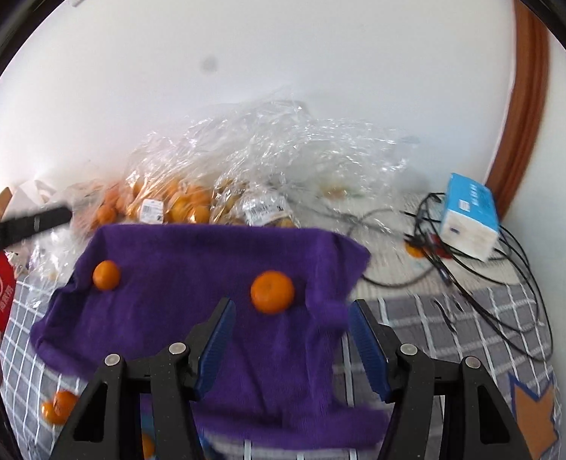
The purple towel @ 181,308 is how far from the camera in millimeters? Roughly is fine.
222

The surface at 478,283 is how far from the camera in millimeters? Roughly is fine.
220

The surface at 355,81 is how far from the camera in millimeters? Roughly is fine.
283

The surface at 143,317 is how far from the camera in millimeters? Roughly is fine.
210

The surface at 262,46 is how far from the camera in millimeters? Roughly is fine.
258

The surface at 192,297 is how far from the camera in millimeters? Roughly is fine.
232

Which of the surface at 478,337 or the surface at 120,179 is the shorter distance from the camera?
surface at 478,337

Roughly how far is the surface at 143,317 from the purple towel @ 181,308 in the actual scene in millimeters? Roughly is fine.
50

